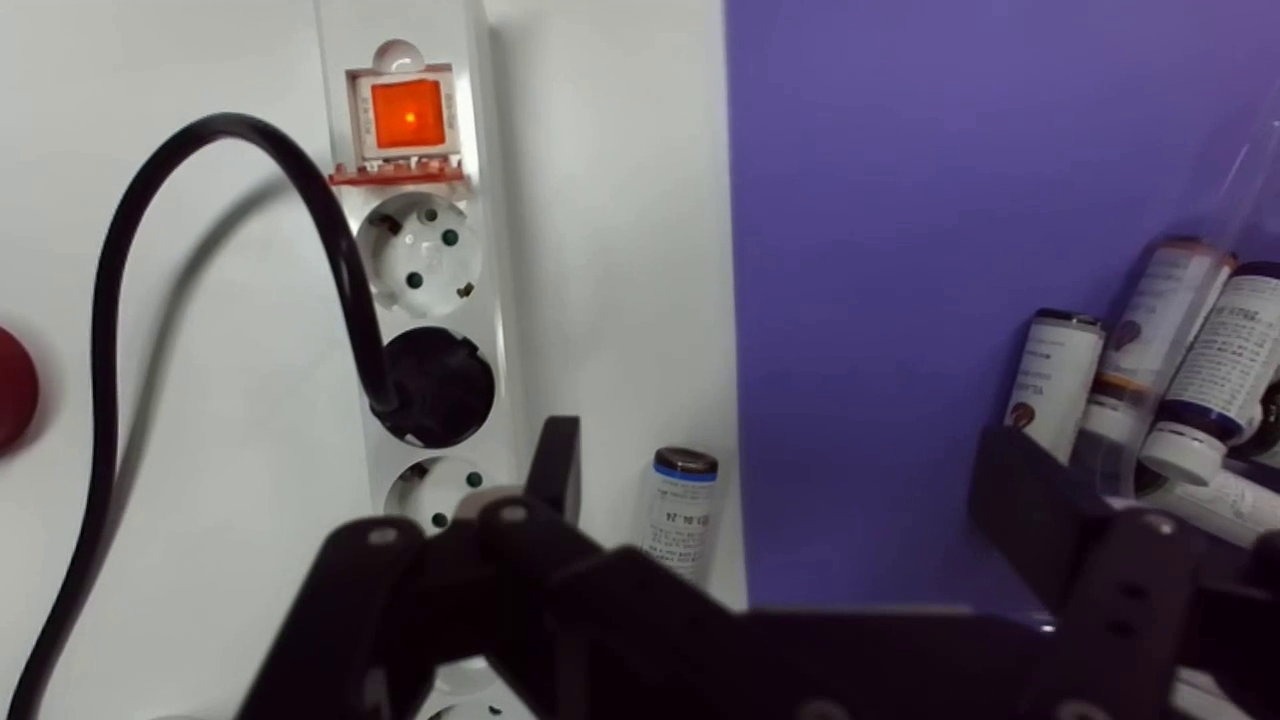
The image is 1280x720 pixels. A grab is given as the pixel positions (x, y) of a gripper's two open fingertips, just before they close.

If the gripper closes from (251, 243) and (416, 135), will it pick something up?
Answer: Yes

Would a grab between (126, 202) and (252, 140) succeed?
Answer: No

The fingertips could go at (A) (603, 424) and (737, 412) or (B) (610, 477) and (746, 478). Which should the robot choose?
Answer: B

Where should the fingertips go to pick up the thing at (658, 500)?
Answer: [[615, 507], [737, 509]]

